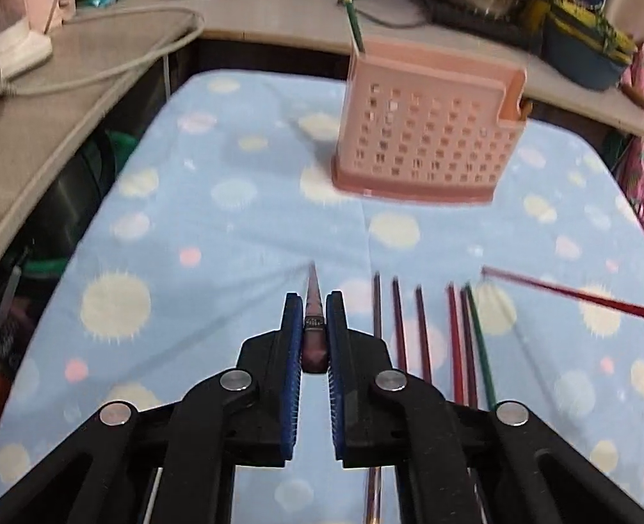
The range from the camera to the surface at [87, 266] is 29.9 cm.
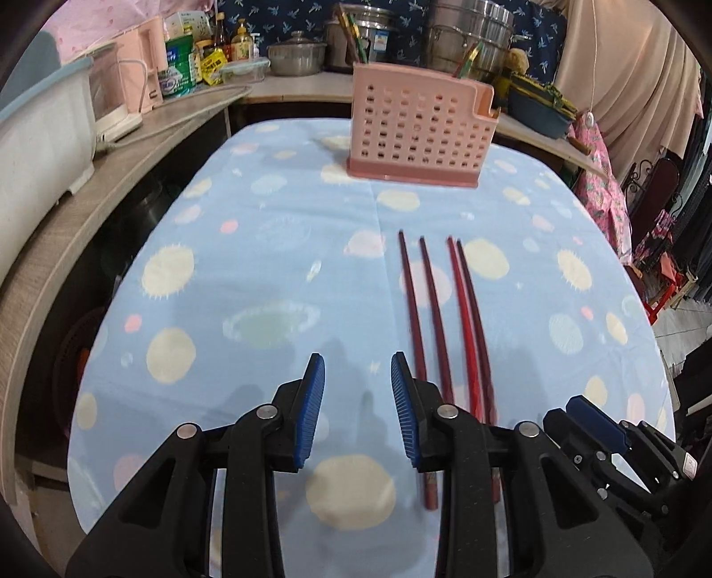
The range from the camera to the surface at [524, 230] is 29.4 cm.
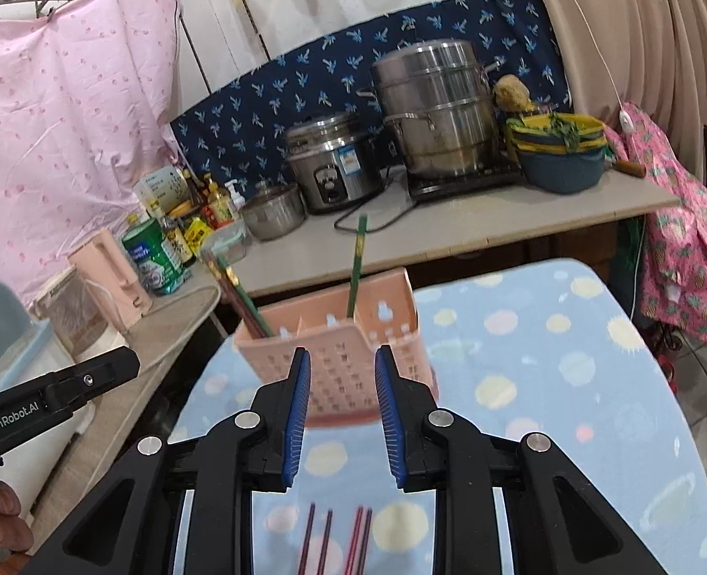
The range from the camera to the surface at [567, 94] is 70.1 cm.
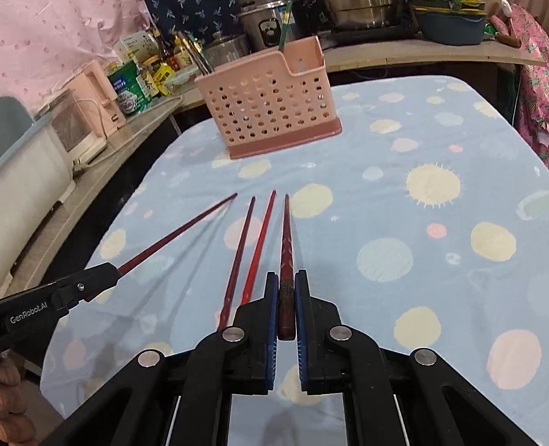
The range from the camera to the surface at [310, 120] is 37.6 cm.
